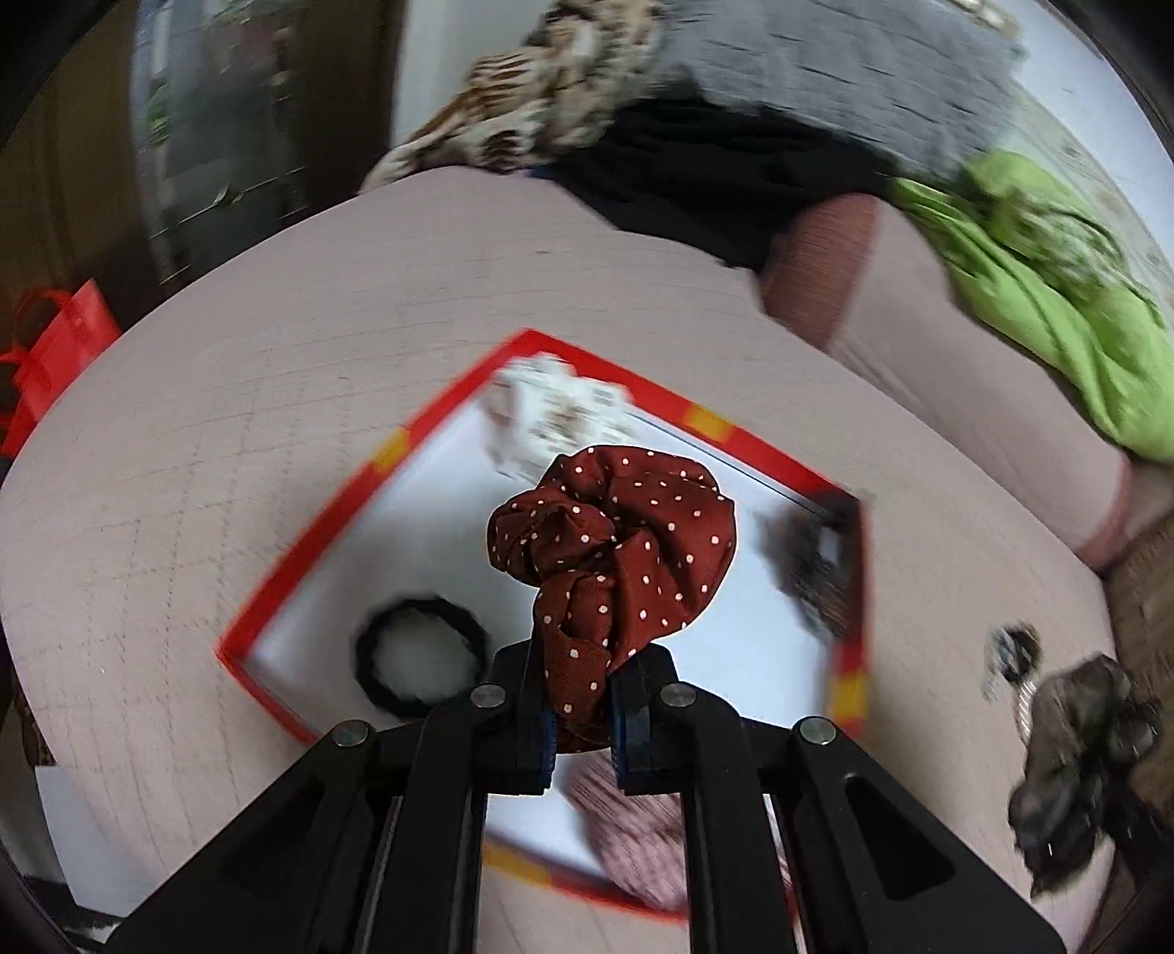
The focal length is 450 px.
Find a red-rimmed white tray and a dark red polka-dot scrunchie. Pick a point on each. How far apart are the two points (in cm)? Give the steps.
Red-rimmed white tray: at (401, 531), depth: about 20.2 cm
Dark red polka-dot scrunchie: at (625, 541), depth: about 10.0 cm
Difference in the image plane: about 9.6 cm
Depth difference = 20.2 - 10.0 = 10.2 cm
Straight-line distance = sqrt(difference in the image plane^2 + depth difference^2) = sqrt(9.6^2 + 10.2^2) = 14.0 cm
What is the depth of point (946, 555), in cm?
30.4
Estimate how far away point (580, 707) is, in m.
0.081
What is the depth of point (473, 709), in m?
0.072
